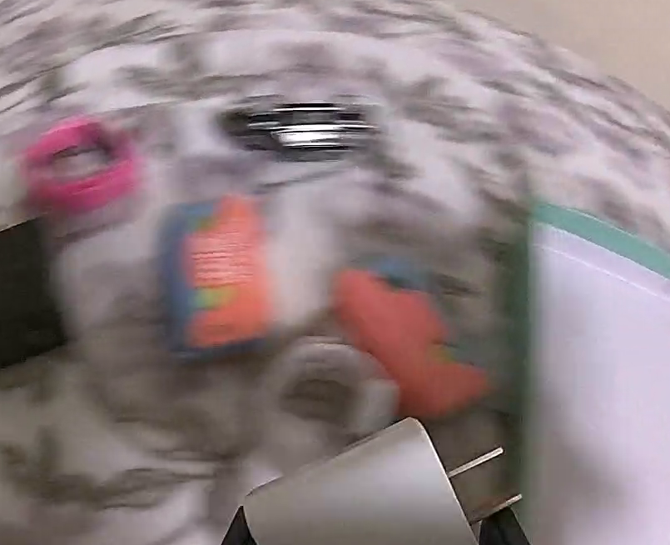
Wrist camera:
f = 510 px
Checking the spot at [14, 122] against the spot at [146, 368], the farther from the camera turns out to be the spot at [14, 122].
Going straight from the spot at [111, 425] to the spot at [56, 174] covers 142 mm.
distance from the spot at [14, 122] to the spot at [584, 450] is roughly 360 mm
